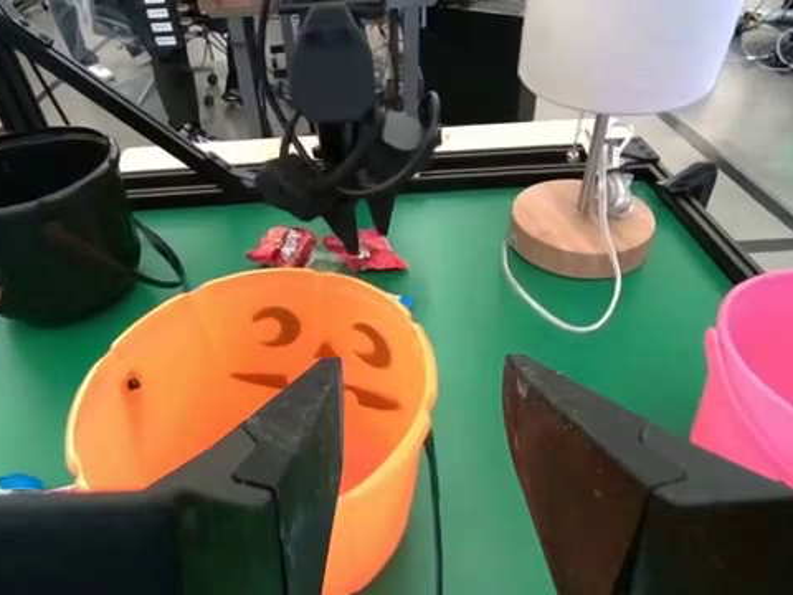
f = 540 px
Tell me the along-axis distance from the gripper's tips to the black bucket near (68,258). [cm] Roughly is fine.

34 centimeters

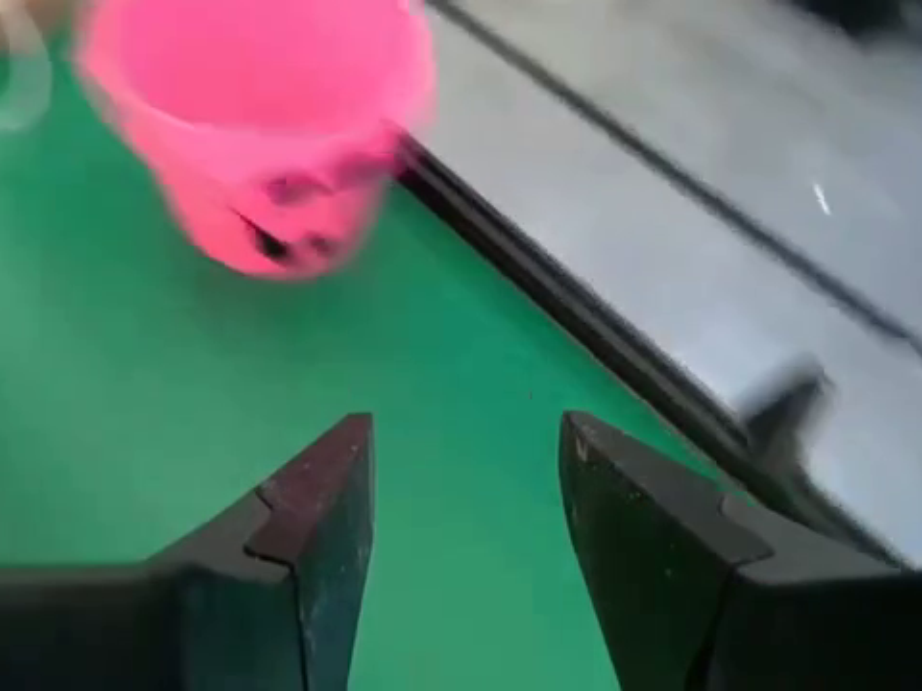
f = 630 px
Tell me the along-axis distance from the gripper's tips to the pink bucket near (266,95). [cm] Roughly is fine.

30 centimeters

